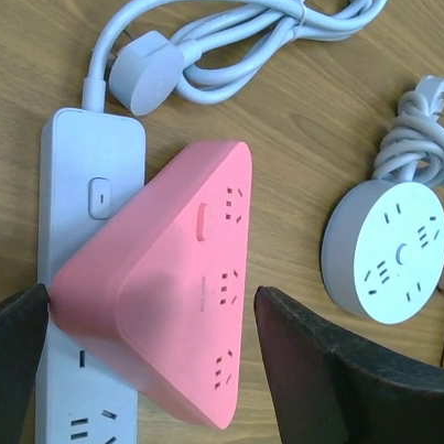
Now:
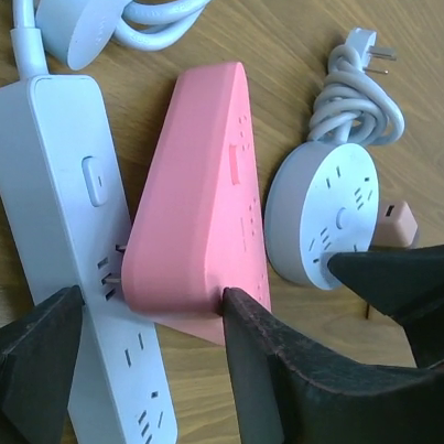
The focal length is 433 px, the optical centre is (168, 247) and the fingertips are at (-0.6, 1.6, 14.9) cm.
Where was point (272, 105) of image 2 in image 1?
[335, 145]
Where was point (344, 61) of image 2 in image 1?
[411, 106]
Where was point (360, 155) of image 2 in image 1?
[424, 194]
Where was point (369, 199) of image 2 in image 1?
[436, 239]
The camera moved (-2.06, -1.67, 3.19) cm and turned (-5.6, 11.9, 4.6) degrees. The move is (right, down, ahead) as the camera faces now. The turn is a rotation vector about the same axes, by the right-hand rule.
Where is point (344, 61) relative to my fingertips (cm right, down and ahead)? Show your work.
In image 1: (411, 106)
Lens distortion: small
Without the rotation = (411, 106) rotated by (5.6, -11.9, -4.6) degrees = (298, 57)
Parallax in x = 298 − 344 = -46 px
Pixels from centre = 298 − 168 = 130 px
Depth = (focal length × move right − pixels from centre × move ahead) ÷ parallax = (433 × (-2.06) − 130 × 3.19) ÷ (-46) = (-891.98 − 414.7) ÷ (-46) = -1306.68 ÷ (-46) = 28.4 cm
Right of the camera ≈ 11.7 cm
Down from the camera ≈ -12.4 cm
Offset = (right, down, depth) − fingertips = (11.7, -12.4, 28.4) − (-0.6, 1.6, 14.9) = (12.3, -14.0, 13.5) cm
Between the fingers? no
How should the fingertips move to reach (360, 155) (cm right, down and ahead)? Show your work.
In image 1: (424, 194)
Lens distortion: small
Without the rotation = (424, 194) rotated by (5.6, -11.9, -4.6) degrees = (312, 142)
Parallax in x = 312 − 360 = -48 px
Pixels from centre = 312 − 168 = 144 px
Depth = (focal length × move right − pixels from centre × move ahead) ÷ parallax = (433 × (-2.06) − 144 × 3.19) ÷ (-48) = (-891.98 − 459.36) ÷ (-48) = -1351.34 ÷ (-48) = 28.2 cm
Right of the camera = (x − centre x) × depth ÷ focal length = (360 − 168) × 28.2 ÷ 433 = 12.5 cm
Down from the camera = (y − centre y) × depth ÷ focal length = (155 − 247) × 28.2 ÷ 433 = -6.0 cm
Offset = (right, down, depth) − fingertips = (12.5, -6.0, 28.2) − (-0.6, 1.6, 14.9) = (13.1, -7.6, 13.3) cm
Between the fingers? no
